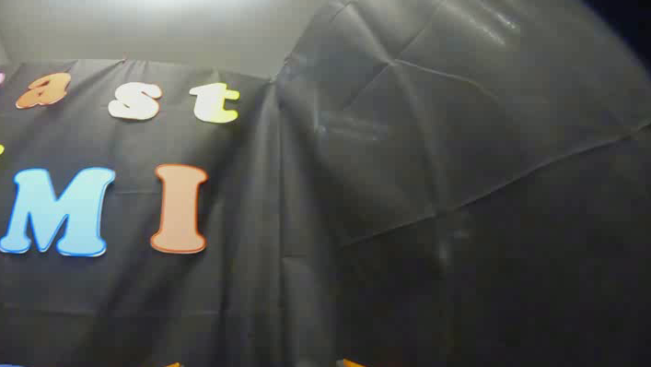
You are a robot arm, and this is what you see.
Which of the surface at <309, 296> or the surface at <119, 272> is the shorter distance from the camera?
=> The surface at <119, 272>
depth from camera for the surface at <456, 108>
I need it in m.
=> Roughly 0.523 m
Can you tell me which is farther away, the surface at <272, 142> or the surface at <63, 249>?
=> The surface at <272, 142>
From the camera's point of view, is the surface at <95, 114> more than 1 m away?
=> Nope
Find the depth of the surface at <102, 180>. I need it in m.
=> Roughly 0.522 m
